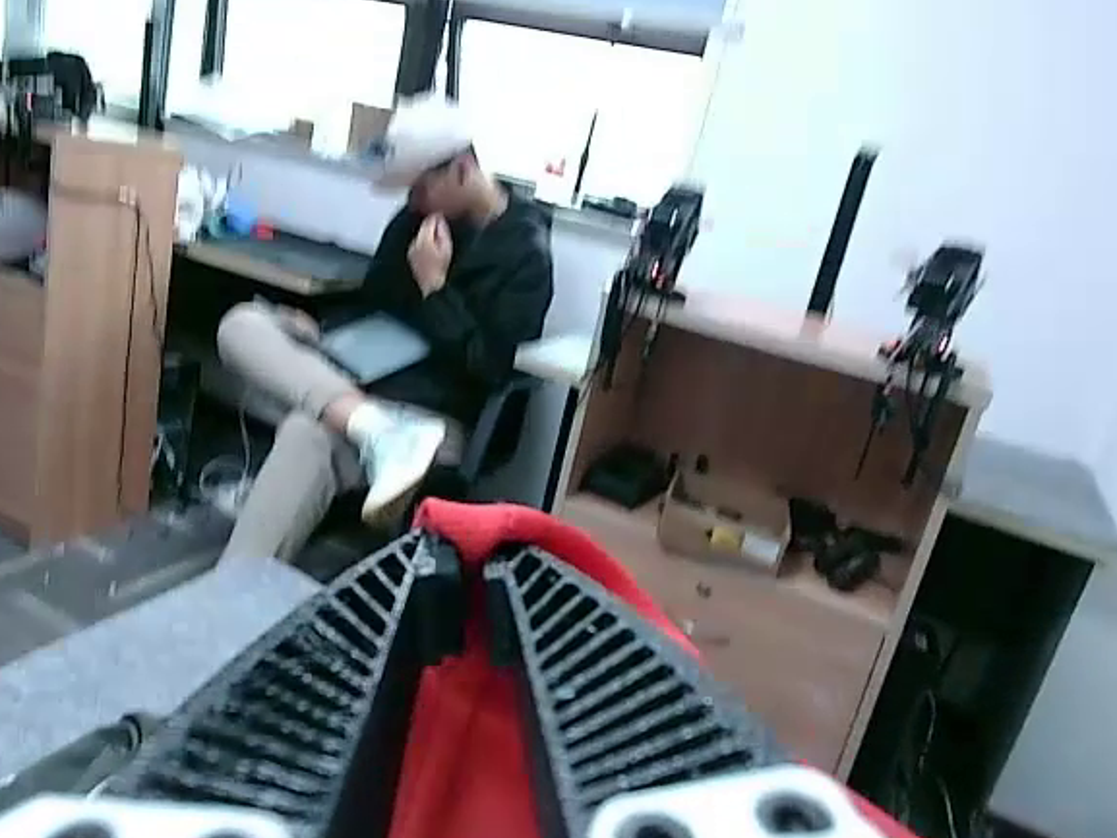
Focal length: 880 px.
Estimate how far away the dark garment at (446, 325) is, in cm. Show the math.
Actual size ≈ 36.8 cm
Endpoints: (420, 405), (478, 229)
Apparent size = √((478 − 420)² + (405 − 229)²) = 185 px
Distance from the camera = focal length × actual size ÷ apparent size = 880 × 36.8 ÷ 185 = 175.0 cm
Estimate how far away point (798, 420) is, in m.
1.358
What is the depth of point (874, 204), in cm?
170.0
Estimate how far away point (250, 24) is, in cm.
237.5
